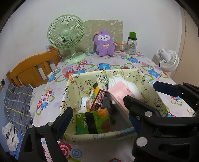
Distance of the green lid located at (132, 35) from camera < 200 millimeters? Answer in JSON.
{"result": false}
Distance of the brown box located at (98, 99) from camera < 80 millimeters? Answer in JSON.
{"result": false}
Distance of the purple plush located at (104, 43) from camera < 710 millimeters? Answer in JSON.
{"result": true}
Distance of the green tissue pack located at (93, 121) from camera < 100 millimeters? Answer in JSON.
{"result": false}
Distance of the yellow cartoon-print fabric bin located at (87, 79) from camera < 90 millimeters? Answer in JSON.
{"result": false}
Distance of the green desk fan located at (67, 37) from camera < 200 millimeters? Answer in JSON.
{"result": false}
